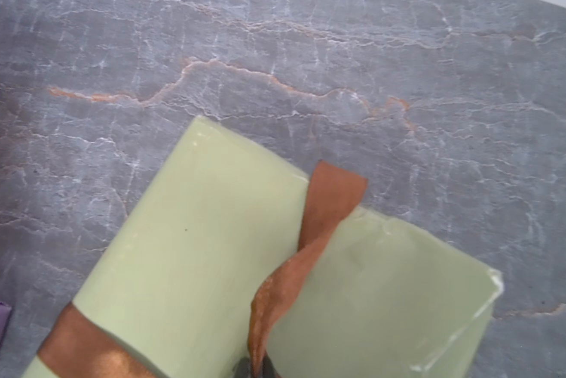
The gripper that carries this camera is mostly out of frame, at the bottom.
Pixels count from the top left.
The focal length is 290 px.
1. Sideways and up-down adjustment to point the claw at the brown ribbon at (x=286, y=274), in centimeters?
right by 1.2, up by 2.3
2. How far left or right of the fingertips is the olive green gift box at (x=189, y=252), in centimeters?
left by 2.4
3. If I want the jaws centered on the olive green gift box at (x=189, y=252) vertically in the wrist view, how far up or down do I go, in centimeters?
up by 2.7
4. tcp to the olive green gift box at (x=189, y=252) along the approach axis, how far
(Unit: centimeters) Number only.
2.8
